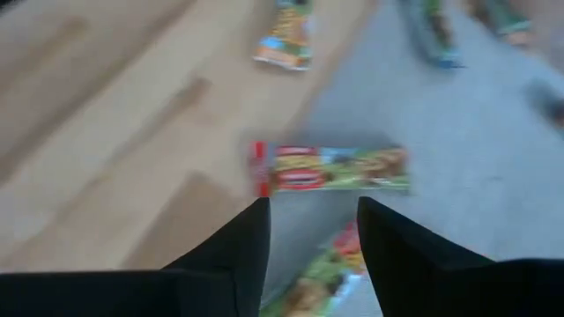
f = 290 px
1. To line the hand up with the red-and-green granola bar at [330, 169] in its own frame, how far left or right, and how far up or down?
Right: 2.2 centimetres and down: 2.3 centimetres.
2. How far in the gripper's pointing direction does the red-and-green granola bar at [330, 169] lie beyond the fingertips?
9.4 centimetres.
